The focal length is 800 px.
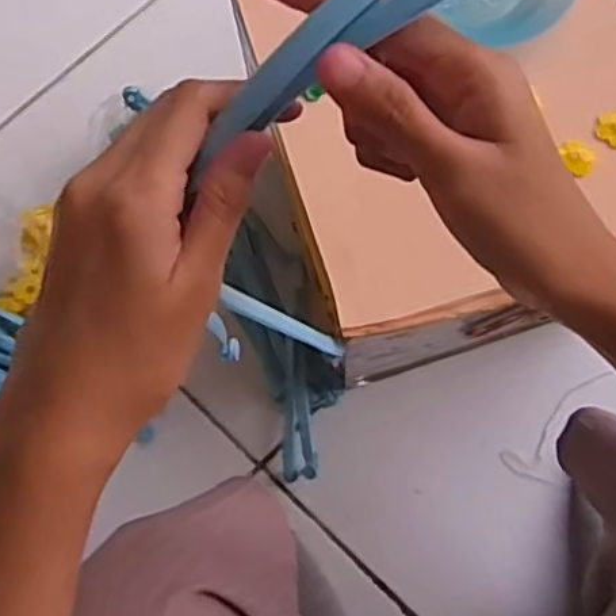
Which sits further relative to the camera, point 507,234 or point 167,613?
point 167,613

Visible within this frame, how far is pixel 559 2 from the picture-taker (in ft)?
1.560

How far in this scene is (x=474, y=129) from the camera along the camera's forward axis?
0.231 meters

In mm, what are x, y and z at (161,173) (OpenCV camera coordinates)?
(-44, -42, 247)

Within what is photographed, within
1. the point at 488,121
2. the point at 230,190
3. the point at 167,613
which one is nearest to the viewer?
the point at 488,121

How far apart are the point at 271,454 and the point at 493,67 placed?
48.8 cm

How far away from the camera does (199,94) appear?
255mm

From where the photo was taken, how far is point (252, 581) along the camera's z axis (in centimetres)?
44.0

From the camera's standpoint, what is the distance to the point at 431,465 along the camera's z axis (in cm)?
67.2

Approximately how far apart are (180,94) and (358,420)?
461 mm

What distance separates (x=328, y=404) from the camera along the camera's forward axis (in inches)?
26.64

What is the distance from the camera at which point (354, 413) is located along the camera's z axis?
0.678 m

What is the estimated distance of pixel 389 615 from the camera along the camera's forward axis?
640 millimetres

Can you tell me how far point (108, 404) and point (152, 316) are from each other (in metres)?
0.030

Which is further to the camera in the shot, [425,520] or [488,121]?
[425,520]

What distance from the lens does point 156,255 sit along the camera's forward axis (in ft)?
0.817

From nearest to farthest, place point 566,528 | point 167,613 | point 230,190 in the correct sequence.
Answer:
point 230,190
point 167,613
point 566,528

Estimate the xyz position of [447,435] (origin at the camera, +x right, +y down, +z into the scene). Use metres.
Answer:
(0.119, 0.106, 0.675)

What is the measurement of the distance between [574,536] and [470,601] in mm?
99

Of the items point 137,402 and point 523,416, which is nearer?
point 137,402

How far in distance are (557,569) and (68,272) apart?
1.725 ft

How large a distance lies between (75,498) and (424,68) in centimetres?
17.0

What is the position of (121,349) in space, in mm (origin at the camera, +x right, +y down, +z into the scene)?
(-57, 12, 251)
